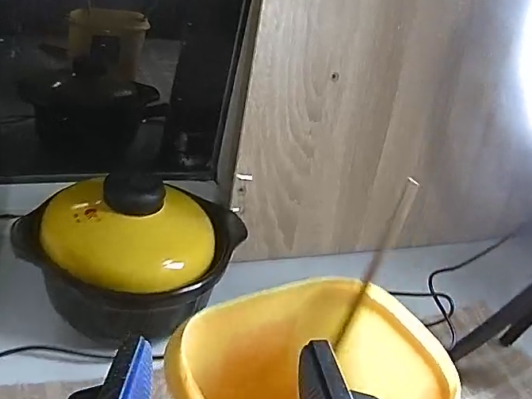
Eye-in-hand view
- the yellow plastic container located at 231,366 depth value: 10.5 inches.
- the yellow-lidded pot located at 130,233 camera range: 14.3 inches.
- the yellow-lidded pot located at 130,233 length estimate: 5.7 inches.
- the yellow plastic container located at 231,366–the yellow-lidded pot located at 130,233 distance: 5.6 inches.
